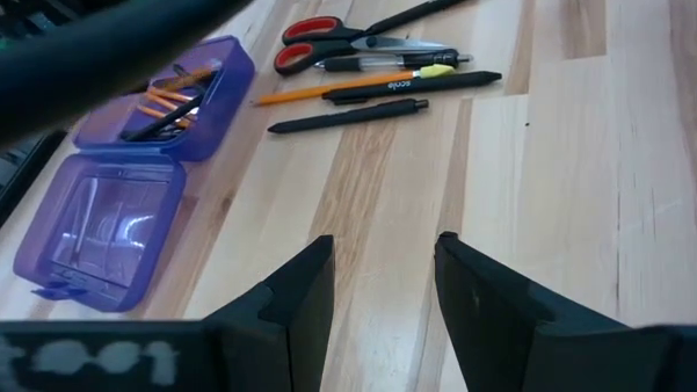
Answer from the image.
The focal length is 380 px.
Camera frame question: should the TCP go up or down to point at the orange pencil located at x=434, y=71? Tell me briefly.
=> Move the hand up.
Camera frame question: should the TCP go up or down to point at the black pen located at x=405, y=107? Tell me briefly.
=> Move the hand up.
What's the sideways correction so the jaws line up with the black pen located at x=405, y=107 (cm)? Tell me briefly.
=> 2.8 centimeters right, more or less.
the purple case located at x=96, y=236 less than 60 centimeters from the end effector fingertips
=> Yes
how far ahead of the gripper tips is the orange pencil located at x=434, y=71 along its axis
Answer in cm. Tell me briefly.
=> Still 19.8 centimeters.
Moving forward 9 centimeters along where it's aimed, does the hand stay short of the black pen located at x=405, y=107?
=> Yes
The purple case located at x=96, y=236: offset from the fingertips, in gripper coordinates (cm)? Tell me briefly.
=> It's 27.3 centimeters left, 12.2 centimeters down and 24.3 centimeters forward.
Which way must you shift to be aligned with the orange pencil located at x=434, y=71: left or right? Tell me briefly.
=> Right!
